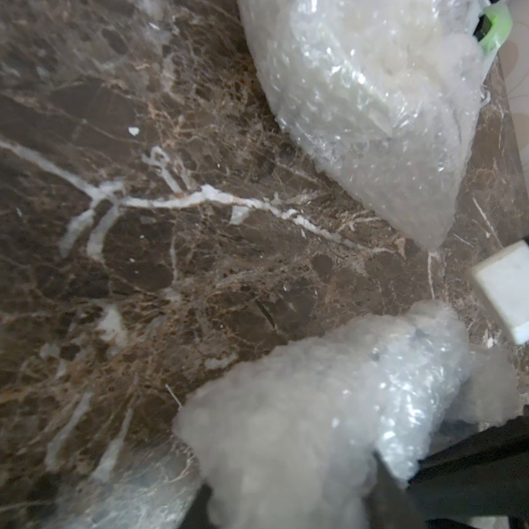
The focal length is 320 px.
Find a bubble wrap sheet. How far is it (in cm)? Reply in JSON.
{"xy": [369, 65], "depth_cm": 13.2}
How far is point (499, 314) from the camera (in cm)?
11.6
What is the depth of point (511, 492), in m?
0.107
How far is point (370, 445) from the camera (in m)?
0.086
